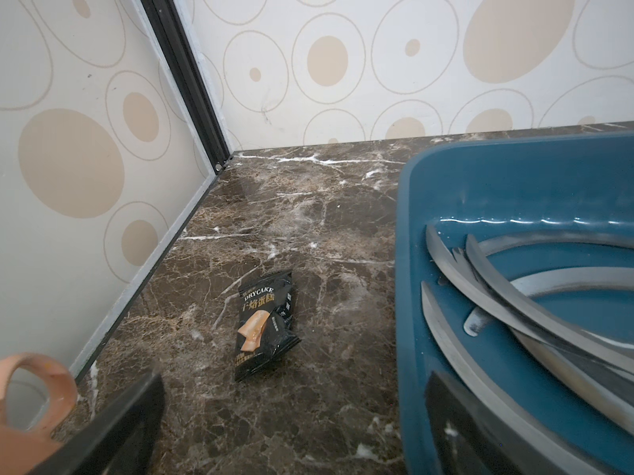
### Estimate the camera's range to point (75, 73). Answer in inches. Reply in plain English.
Point (75, 73) sits 10.2 inches from the camera.

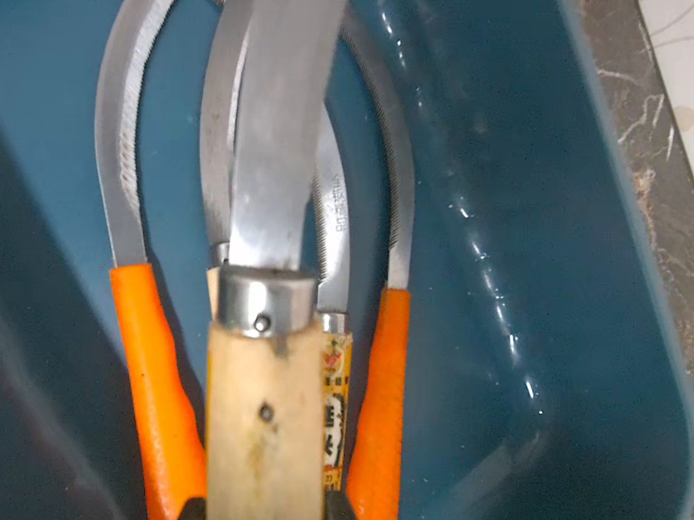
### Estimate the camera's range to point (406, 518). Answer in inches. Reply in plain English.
Point (406, 518) sits 8.5 inches from the camera.

